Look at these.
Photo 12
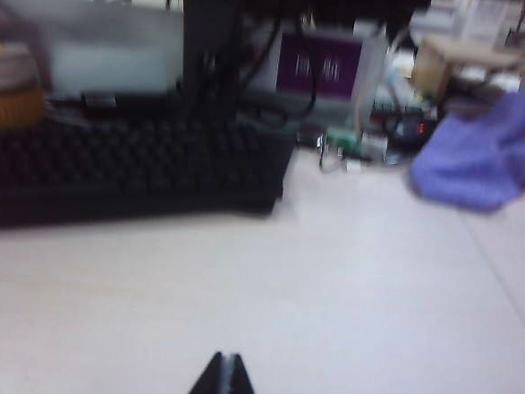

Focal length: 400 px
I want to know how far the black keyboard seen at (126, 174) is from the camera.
16.3 inches.
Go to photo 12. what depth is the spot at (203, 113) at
21.3 inches.
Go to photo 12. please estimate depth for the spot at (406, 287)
14.8 inches.
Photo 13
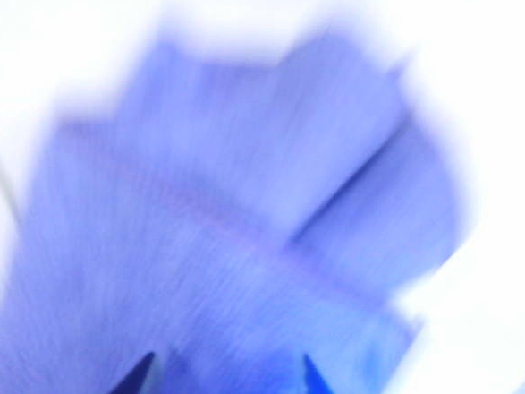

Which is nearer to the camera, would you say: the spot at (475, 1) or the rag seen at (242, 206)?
The rag seen at (242, 206).
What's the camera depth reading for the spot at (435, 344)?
7.0 inches.
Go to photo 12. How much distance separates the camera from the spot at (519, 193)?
21.9 inches.
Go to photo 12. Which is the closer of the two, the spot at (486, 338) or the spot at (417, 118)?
The spot at (486, 338).
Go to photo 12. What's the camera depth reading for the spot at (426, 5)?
25.0 inches.
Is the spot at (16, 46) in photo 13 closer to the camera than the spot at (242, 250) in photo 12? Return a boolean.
True
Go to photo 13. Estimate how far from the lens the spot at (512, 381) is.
7.1 inches.
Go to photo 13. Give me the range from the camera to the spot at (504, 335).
7.3 inches.
